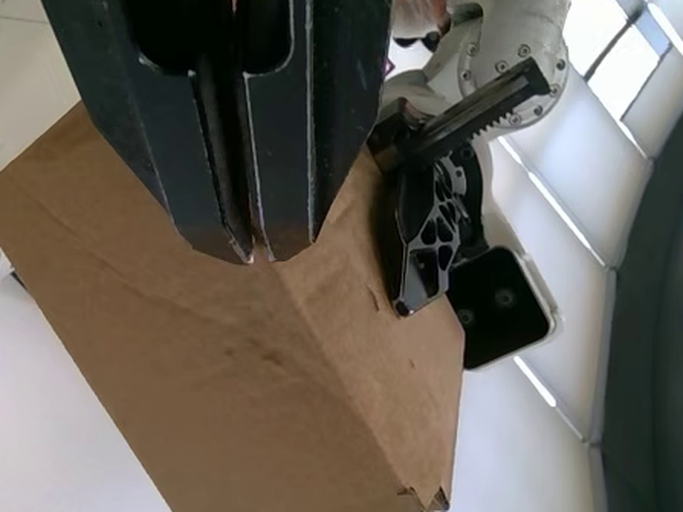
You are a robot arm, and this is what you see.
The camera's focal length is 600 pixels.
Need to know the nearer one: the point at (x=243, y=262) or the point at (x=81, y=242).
The point at (x=243, y=262)
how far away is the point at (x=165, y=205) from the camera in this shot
About 7.4 centimetres
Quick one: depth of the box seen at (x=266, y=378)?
About 12.2 centimetres
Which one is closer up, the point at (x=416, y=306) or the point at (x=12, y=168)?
The point at (x=12, y=168)
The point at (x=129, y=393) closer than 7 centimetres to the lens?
No
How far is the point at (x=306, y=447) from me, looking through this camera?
About 12.5 centimetres
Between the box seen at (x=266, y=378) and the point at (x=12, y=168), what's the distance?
About 6.8 centimetres
